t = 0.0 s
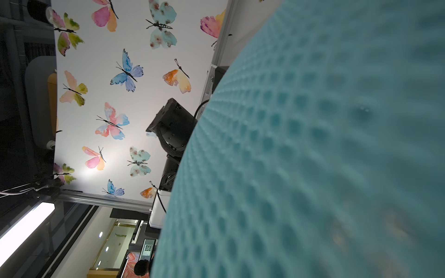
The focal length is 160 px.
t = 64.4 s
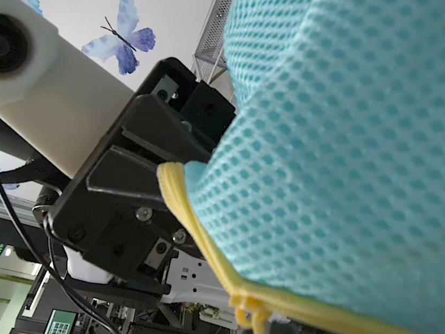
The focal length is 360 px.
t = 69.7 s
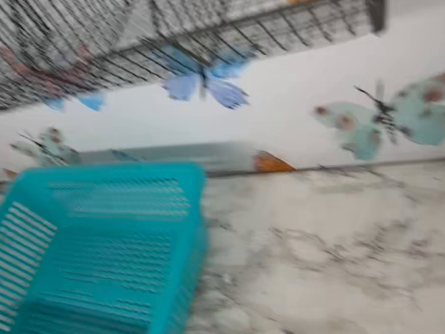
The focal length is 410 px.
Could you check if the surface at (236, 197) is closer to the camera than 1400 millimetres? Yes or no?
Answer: yes
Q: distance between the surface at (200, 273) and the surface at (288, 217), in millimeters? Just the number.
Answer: 129
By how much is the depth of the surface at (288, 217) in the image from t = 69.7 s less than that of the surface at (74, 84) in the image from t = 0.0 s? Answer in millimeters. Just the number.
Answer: 83
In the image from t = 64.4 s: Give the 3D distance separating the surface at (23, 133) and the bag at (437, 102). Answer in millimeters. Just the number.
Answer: 151
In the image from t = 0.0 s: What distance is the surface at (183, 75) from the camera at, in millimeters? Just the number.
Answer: 615
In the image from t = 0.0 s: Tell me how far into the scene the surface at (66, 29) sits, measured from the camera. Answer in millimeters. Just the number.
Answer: 525
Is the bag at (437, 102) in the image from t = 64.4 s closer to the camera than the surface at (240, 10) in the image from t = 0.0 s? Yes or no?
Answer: yes
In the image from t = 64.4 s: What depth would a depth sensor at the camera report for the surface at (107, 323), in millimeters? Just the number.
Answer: 280
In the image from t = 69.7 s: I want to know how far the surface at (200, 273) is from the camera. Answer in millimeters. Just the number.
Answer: 512
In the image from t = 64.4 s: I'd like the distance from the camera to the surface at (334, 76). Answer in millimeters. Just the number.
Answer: 59
